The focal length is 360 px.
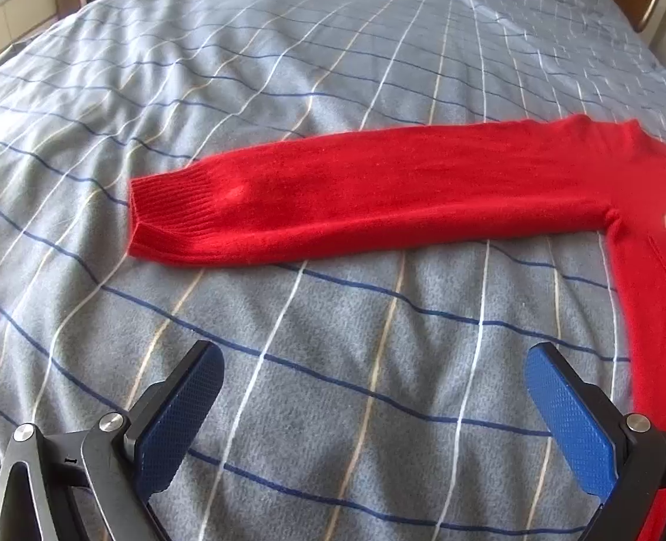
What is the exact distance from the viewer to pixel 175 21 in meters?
0.34

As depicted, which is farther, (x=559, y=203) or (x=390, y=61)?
(x=390, y=61)

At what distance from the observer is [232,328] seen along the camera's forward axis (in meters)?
0.16

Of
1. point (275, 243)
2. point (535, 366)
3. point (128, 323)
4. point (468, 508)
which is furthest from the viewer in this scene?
point (275, 243)

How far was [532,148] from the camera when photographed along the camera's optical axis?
0.836ft

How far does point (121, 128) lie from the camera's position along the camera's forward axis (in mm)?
235

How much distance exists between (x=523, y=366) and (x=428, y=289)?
6.4 cm

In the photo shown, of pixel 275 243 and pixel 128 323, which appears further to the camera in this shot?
pixel 275 243

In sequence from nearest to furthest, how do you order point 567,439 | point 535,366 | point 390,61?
1. point 567,439
2. point 535,366
3. point 390,61

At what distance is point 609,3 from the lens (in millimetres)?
814

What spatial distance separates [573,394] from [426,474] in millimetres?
86

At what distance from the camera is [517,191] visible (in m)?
0.23

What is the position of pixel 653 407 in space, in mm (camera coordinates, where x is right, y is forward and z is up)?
(184, 139, -88)

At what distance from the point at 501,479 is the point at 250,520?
10.8cm

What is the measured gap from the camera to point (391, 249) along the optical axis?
194 millimetres

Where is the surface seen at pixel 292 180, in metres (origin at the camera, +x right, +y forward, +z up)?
(-0.024, 0.208, 0.052)

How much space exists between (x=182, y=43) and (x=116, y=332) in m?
0.32

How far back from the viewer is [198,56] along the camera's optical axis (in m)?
0.29

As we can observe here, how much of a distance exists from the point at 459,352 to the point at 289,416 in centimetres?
8.4

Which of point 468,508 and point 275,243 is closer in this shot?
point 468,508

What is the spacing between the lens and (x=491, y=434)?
14.2 cm

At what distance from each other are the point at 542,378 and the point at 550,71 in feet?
1.60

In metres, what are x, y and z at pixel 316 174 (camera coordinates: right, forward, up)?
(-0.011, 0.212, 0.057)
